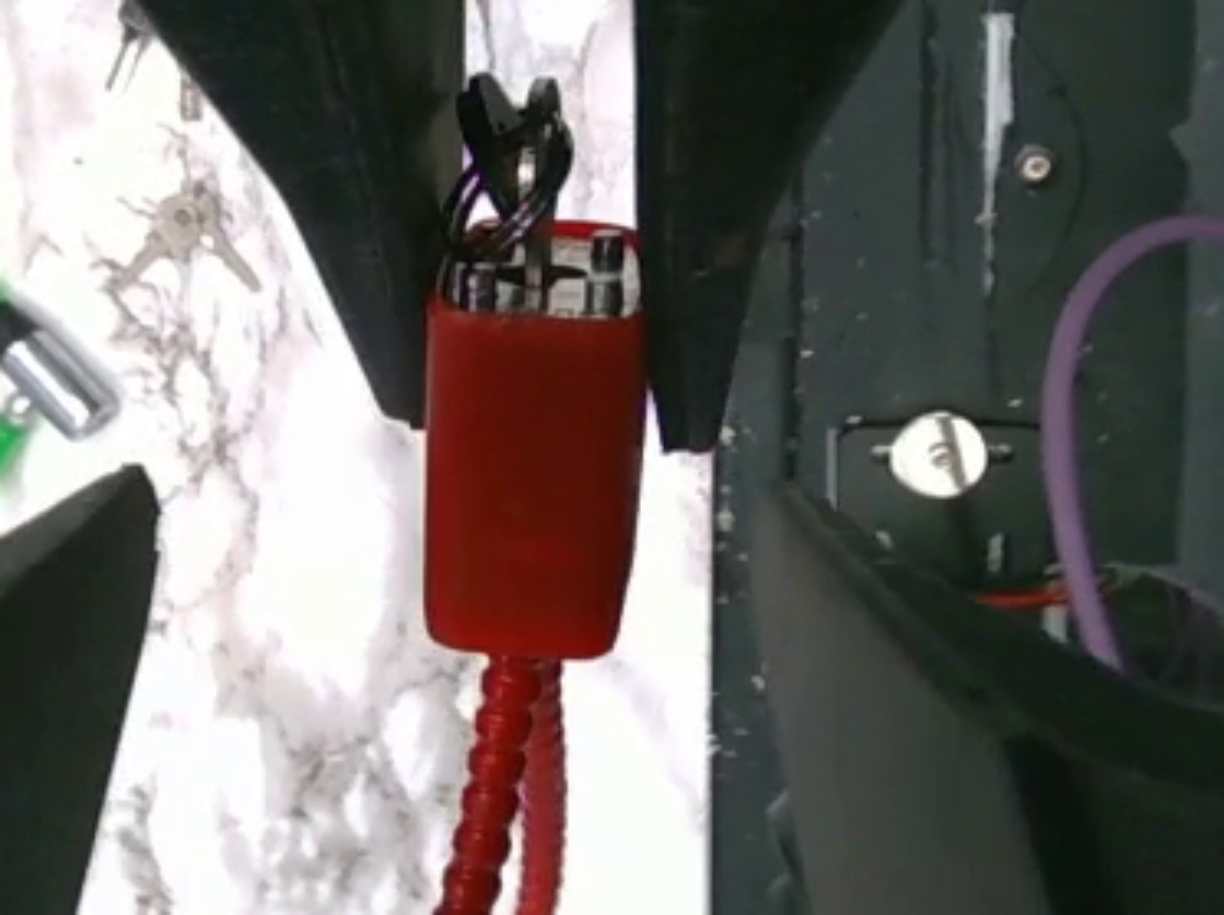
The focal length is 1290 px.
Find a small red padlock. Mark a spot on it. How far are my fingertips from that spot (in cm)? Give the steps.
Where the fingertips would meet: at (455, 519), depth: about 14.9 cm
Small red padlock: at (536, 349), depth: about 9.9 cm
Forward = object depth - fingertip depth = 9.9 - 14.9 = -5.0 cm
Right of the fingertips: about 0.8 cm
Down from the fingertips: about -1.9 cm
Total distance = sqrt(forward^2 + right^2 + down^2) = sqrt((-5.0)^2 + 0.8^2 + (-1.9)^2) = 5.4 cm
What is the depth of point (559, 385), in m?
0.100
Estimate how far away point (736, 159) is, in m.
0.081
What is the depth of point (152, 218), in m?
0.475
